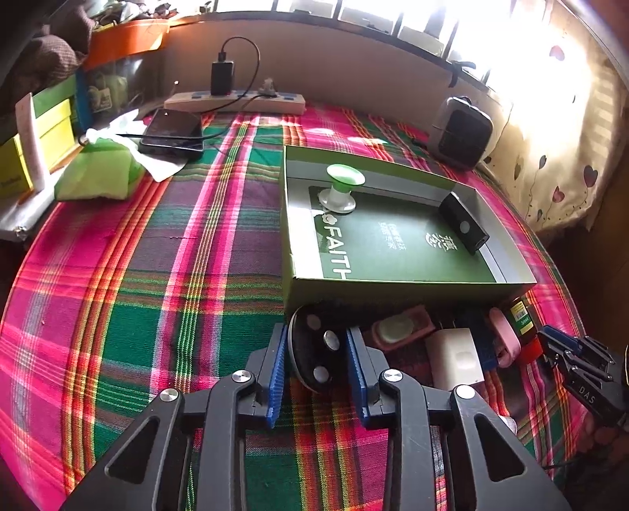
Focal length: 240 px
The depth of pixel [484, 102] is 422 millimetres.
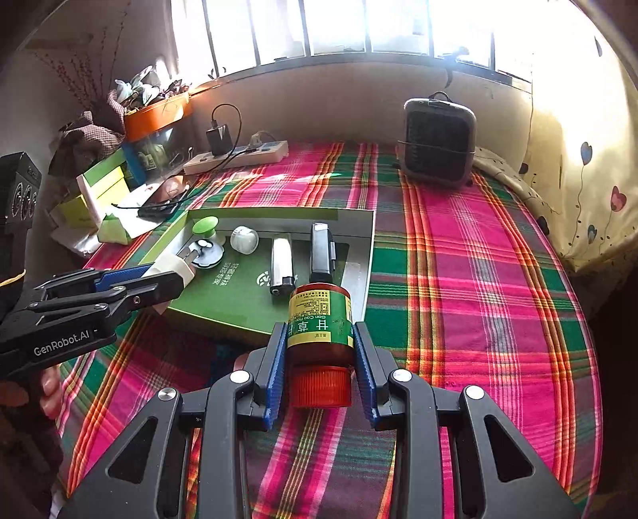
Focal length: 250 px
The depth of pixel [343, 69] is 411 millimetres.
